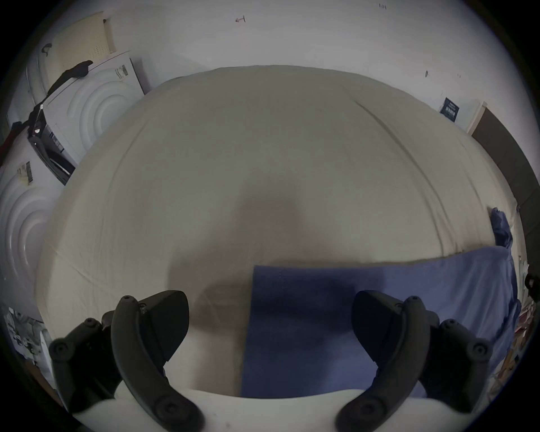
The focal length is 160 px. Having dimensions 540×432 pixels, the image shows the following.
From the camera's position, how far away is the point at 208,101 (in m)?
0.24

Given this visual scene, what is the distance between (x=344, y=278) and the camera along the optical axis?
96 millimetres

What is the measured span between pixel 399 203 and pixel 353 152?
0.07 m

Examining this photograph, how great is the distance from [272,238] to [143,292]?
117 millimetres

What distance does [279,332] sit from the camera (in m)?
0.08

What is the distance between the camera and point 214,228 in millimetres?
118

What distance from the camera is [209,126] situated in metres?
0.19

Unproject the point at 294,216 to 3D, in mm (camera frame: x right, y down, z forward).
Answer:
(19, 0, 120)

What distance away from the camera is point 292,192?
130mm

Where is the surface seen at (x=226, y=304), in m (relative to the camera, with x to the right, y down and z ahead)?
(-0.029, 0.058, 0.093)

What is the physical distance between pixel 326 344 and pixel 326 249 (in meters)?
0.07

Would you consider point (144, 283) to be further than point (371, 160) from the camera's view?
No

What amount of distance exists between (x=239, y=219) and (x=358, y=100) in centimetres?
33.3

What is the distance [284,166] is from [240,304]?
0.395ft

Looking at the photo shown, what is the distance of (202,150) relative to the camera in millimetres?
163

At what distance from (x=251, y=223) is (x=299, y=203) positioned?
0.135ft

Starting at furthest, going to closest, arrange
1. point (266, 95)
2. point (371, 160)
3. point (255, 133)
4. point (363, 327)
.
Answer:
point (266, 95)
point (255, 133)
point (371, 160)
point (363, 327)

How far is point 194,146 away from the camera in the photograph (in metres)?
0.17

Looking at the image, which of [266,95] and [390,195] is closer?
[390,195]

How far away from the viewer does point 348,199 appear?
0.12m

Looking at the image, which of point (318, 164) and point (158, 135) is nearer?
point (318, 164)

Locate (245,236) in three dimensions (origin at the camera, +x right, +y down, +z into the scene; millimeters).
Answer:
(-18, 14, 114)

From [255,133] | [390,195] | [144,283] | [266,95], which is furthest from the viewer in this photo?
[266,95]
